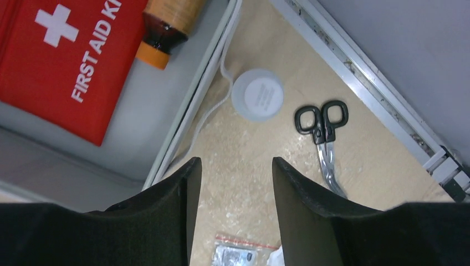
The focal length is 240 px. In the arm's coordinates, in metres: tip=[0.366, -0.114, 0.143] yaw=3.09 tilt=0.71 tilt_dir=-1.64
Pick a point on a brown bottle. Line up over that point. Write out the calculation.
Brown bottle: pixel (170, 15)
Spot straight below the gripper: (236, 128)
Gap right in the picture ≈ -0.057 m
Gap up in the picture ≈ 0.107 m
Picture right, in the arm's axes = (cos(yaw), sin(yaw)) = (cos(3.09), sin(3.09)) = (-0.999, 0.052)
Picture up, in the arm's axes = (-sin(yaw), cos(yaw)) = (-0.052, -0.999)
Move = gap right × picture right + gap up × picture up = -0.057 × (-0.999, 0.052) + 0.107 × (-0.052, -0.999) = (0.051, -0.110) m
New position = tip + move = (0.366, -0.114) + (0.051, -0.110) = (0.417, -0.224) m
Distance to move = √(0.051² + (-0.110)²) = 0.121 m
Lined up before the move (within 0.02 m)? 0.121 ≥ 0.02, so no
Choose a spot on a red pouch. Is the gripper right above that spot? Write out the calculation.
Red pouch: pixel (71, 40)
Spot straight below the gripper: (236, 128)
Gap right in the picture ≈ -0.155 m
Gap up in the picture ≈ 0.091 m
Picture right, in the arm's axes = (cos(yaw), sin(yaw)) = (cos(3.09), sin(3.09)) = (-0.999, 0.052)
Picture up, in the arm's axes = (-sin(yaw), cos(yaw)) = (-0.052, -0.999)
Move = gap right × picture right + gap up × picture up = -0.155 × (-0.999, 0.052) + 0.091 × (-0.052, -0.999) = (0.150, -0.099) m
New position = tip + move = (0.366, -0.114) + (0.150, -0.099) = (0.516, -0.213) m
Distance to move = √(0.150² + (-0.099)²) = 0.180 m
Lined up (within 0.02 m)? 0.180 ≥ 0.02, so no
